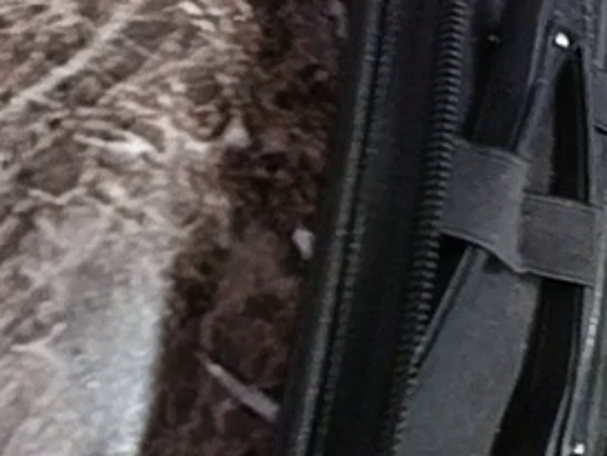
Question: Checking: how far is pixel (472, 410) from pixel (250, 419)? Report lengths in inches.
Answer: ~1.8 inches

Question: What's the distance between pixel (472, 96) and pixel (227, 374)? Report lengths in inches.
Answer: ~2.8 inches

Question: Depth check: is pixel (472, 96) in front of pixel (45, 21) from the camera's point of view?
Answer: no

Question: how far between pixel (45, 21) and pixel (596, 334)
Report lengths in inches.
Answer: ~6.0 inches

Question: Pixel (254, 239) and pixel (596, 334): which of them is farther from the lens?
Answer: pixel (596, 334)

Question: How far into the scene is pixel (250, 419), counting from the camera? Report lengths in inches.
Answer: ~5.5 inches

Question: how far away is pixel (472, 410) from the camera in this shot
Report lengths in inches.
Answer: ~5.9 inches

Question: what is distance of pixel (227, 374) to the camera
Report lengths in inches.
Answer: ~5.4 inches

